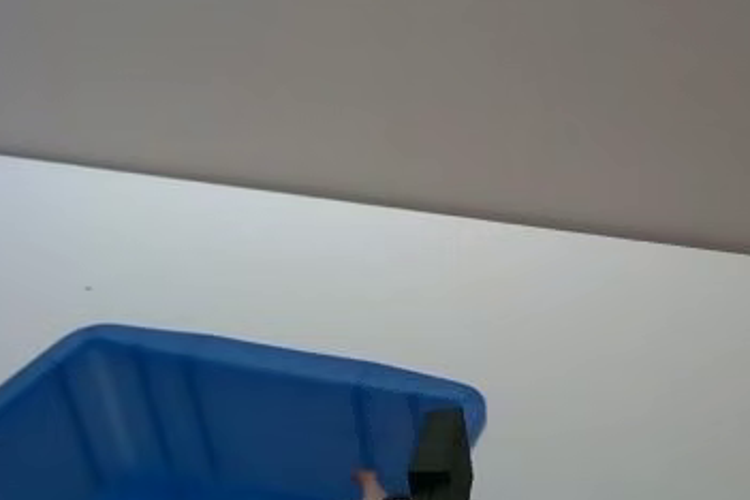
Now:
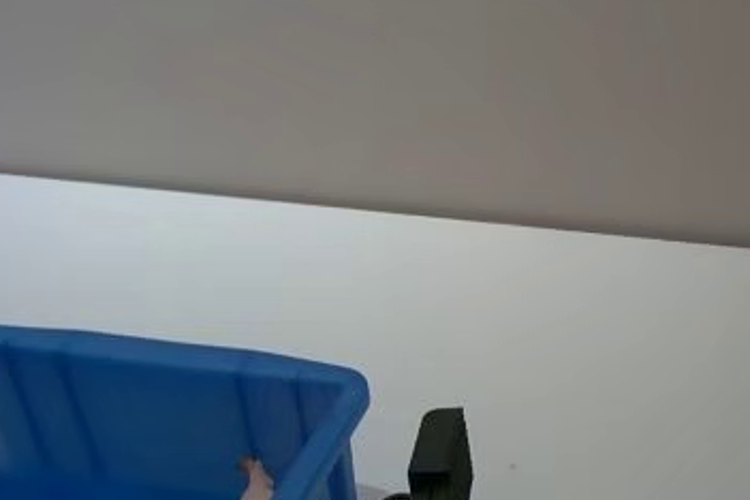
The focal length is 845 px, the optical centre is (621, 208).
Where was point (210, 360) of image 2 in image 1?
[331, 370]
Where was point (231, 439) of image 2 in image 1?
[347, 449]
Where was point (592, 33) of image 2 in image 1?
[699, 47]
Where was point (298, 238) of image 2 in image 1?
[398, 246]
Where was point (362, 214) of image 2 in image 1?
[459, 224]
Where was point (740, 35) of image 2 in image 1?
out of view
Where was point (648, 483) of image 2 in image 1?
out of view
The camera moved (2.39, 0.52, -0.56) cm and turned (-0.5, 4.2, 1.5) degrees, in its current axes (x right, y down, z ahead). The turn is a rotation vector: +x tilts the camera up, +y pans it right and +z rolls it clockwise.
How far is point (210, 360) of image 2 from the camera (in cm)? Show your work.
Same point in image 1: (331, 370)
Lens distortion: small
Without the rotation = (331, 370) rotated by (0.5, -4.2, -1.5) degrees = (265, 375)
Parallax in x = 265 - 210 = 55 px
Pixels from centre = 265 - 621 = -356 px
Depth = (focal length * move right - pixels from centre * move ahead) / parallax = (845 * 2.39 - (-356) * (-0.56)) / 55 = (2019.55 - 199.36) / 55 = 1820.19 / 55 = 33.1 cm
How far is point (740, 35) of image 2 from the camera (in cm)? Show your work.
Same point in image 1: out of view, so can't triangulate
Depth ≈ 49.9 cm
